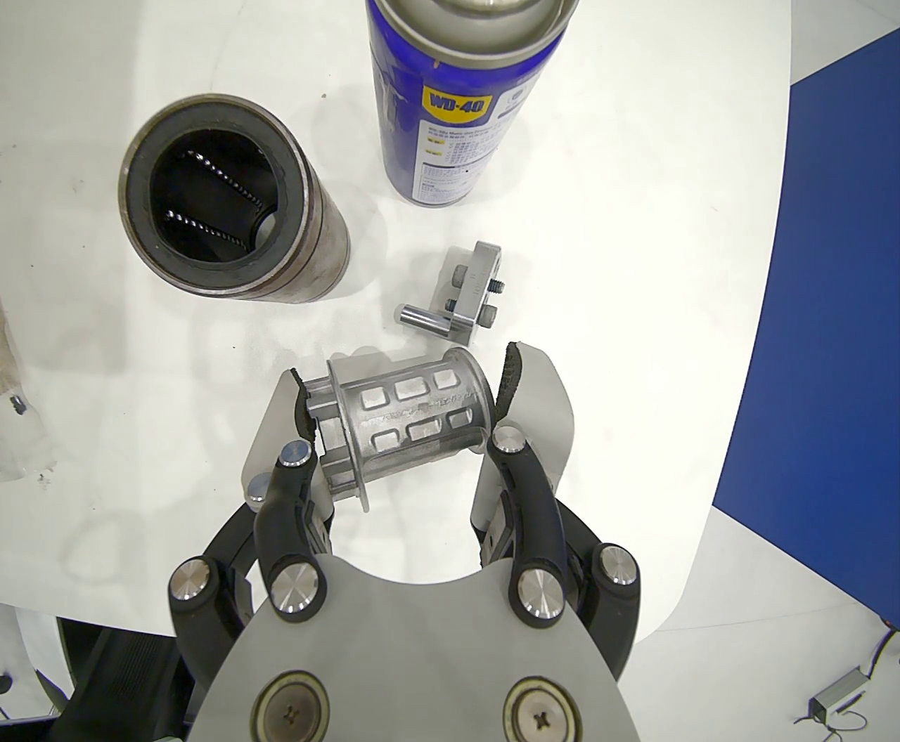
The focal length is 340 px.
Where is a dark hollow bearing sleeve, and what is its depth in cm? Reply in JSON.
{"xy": [231, 204], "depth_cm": 11.5}
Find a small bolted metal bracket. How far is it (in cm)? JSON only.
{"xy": [464, 298], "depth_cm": 13.5}
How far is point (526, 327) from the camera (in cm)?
16.4
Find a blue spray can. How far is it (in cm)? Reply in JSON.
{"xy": [458, 100], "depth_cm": 7.5}
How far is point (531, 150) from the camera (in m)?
0.151
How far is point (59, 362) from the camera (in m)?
0.151
